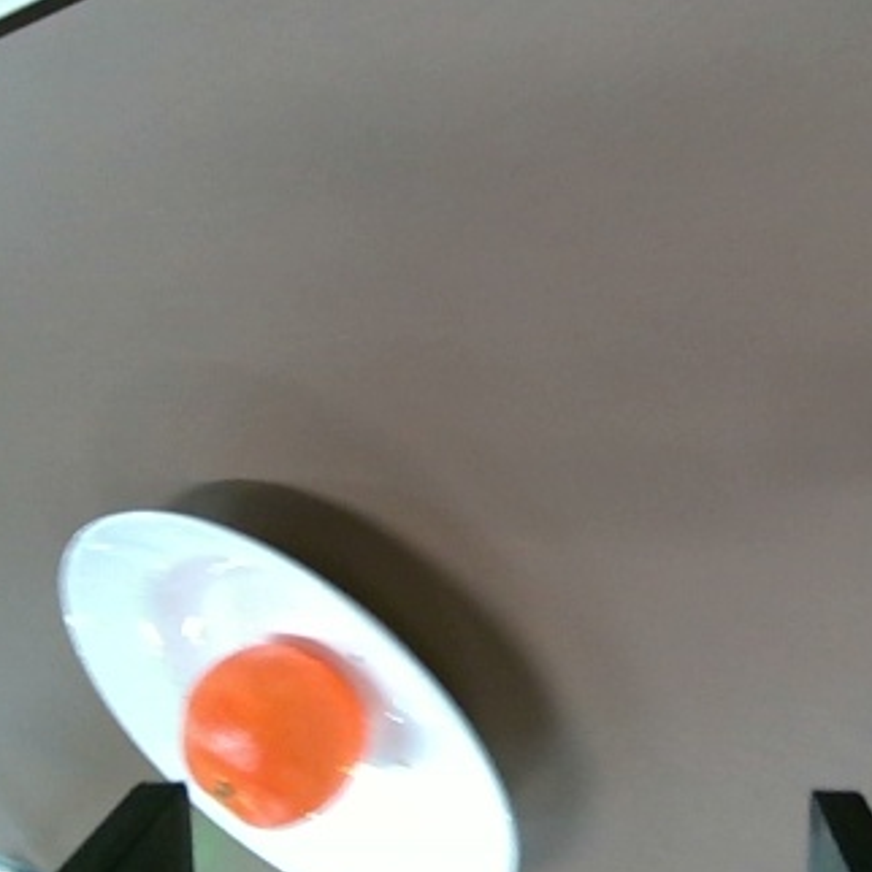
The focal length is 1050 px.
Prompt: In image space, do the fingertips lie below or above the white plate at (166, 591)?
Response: below

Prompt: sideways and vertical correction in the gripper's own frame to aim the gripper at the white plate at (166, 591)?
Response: left by 16.1 cm and down by 4.0 cm

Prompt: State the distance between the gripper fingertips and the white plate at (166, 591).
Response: around 32.4 cm

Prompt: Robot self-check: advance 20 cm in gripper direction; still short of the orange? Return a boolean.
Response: true

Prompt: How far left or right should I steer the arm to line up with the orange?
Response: left by 10.5 cm

